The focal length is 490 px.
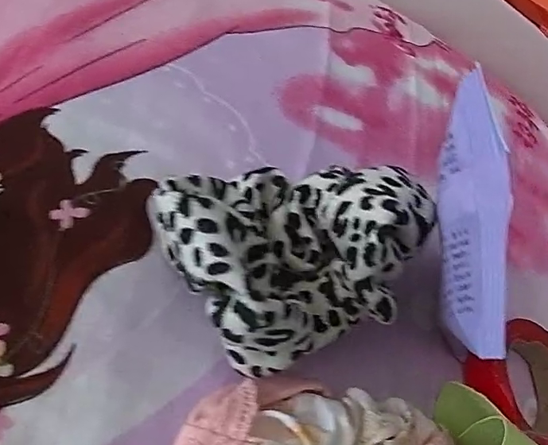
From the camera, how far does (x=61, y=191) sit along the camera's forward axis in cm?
14.1

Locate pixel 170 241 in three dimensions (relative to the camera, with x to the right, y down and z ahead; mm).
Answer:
(-23, 4, 110)

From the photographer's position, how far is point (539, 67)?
291 millimetres

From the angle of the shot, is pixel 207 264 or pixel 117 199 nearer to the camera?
pixel 207 264

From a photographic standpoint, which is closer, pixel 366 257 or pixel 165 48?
pixel 366 257

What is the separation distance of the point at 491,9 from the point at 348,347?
254 mm

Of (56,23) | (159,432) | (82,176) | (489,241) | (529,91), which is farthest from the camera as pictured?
(529,91)

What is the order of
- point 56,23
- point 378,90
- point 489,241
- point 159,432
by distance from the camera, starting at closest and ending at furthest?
point 489,241
point 159,432
point 56,23
point 378,90

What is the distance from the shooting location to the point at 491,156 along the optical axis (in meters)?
0.098

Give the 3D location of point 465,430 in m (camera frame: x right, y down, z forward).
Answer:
(0.063, 0.061, 0.137)

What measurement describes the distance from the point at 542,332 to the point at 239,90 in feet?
0.501

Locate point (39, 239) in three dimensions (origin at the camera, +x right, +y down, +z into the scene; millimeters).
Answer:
(-67, 3, 131)

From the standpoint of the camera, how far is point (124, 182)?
0.150m

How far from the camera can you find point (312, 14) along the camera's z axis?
0.769 ft

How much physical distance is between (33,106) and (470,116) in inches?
5.33

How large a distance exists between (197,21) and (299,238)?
0.122 m

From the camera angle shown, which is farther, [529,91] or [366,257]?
[529,91]

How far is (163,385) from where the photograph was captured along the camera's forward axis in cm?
12.4

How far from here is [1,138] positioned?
144 mm

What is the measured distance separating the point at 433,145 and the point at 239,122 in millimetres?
92

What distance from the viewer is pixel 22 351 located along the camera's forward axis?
11.5 cm

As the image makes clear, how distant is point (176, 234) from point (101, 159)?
61 mm

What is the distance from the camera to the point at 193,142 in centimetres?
16.7
